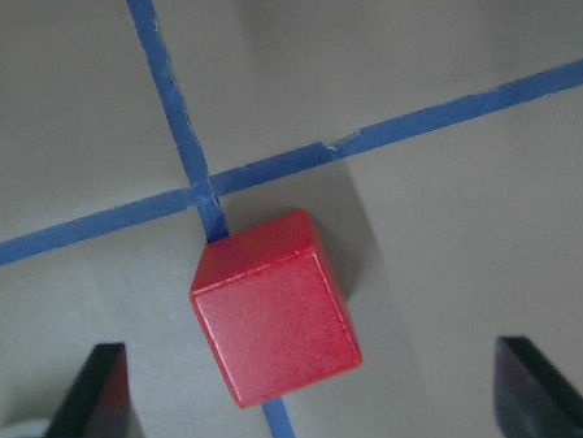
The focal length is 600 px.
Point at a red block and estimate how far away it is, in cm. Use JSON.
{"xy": [266, 300], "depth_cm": 21.2}
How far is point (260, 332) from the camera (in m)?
0.214
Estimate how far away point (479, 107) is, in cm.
24.7
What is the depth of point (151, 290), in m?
0.264
